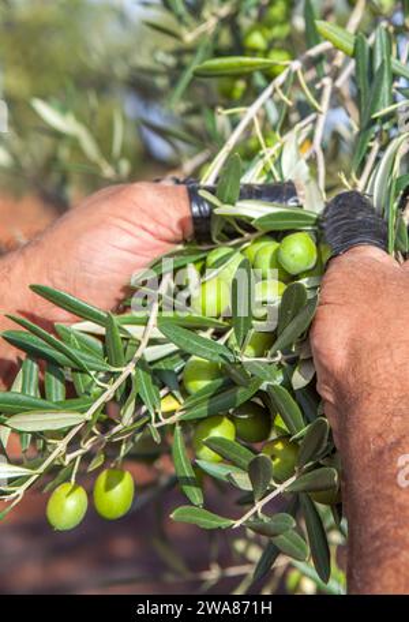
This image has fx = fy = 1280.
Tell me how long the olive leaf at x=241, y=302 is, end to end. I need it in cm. 4.4
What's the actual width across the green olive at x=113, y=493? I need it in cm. 2.0
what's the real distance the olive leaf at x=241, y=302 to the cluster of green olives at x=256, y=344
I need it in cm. 3.4
